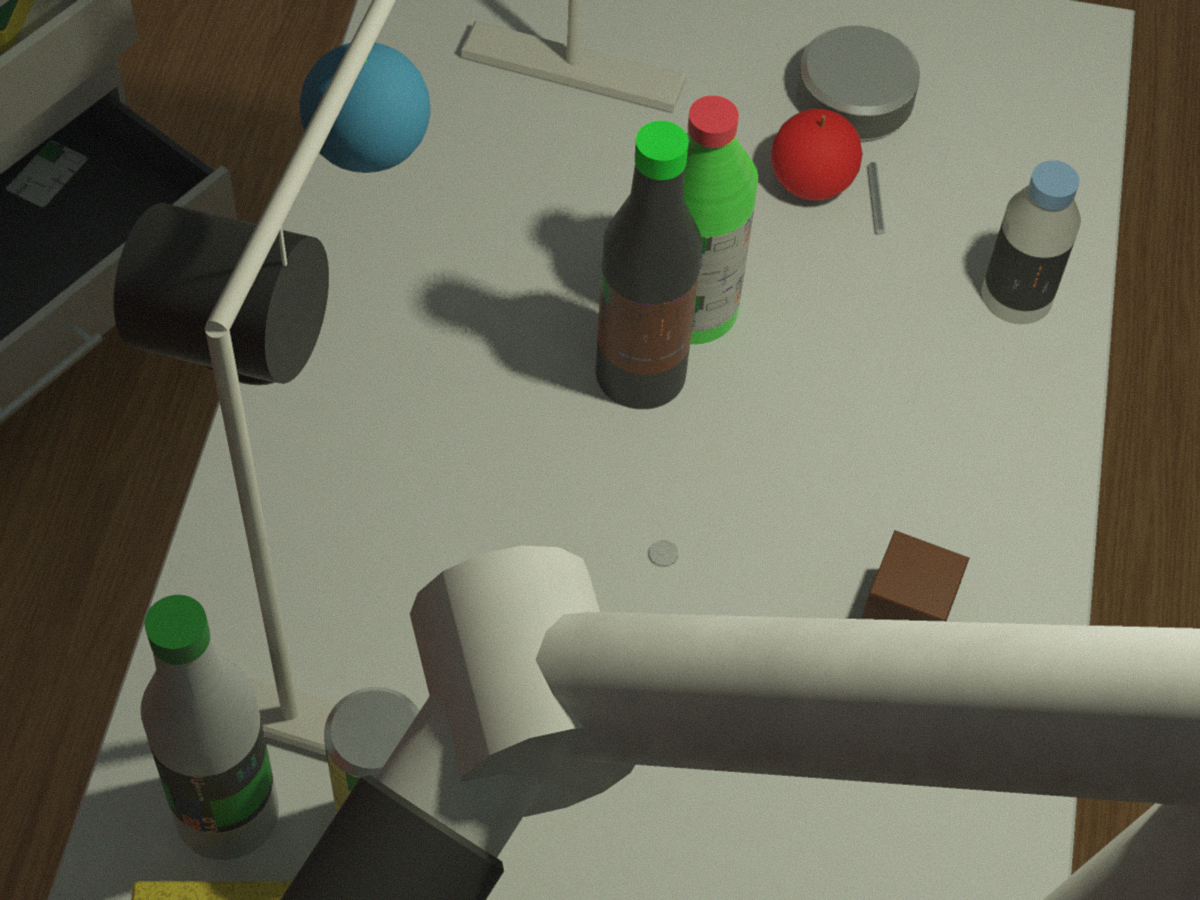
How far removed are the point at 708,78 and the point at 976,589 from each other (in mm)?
447

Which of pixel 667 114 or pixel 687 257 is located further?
pixel 667 114

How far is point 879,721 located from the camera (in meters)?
0.828

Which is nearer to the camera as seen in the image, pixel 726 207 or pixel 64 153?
pixel 726 207

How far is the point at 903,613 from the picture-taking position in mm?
1296

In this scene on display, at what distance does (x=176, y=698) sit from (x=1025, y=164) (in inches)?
29.69

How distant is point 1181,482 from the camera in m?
2.478

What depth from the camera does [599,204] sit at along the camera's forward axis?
1.507 metres

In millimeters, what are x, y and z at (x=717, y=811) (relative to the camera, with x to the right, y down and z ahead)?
(68, 210, 1266)

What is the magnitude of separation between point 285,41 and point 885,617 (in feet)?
5.613

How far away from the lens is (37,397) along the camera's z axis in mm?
2484

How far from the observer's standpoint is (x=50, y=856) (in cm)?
218.7

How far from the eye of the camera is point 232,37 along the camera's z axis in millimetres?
2793

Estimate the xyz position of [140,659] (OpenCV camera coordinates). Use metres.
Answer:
(-0.276, 0.126, 1.305)

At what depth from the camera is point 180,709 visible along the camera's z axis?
3.614 feet

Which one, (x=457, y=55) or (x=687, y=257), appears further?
(x=457, y=55)

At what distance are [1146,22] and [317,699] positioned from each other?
1.949m
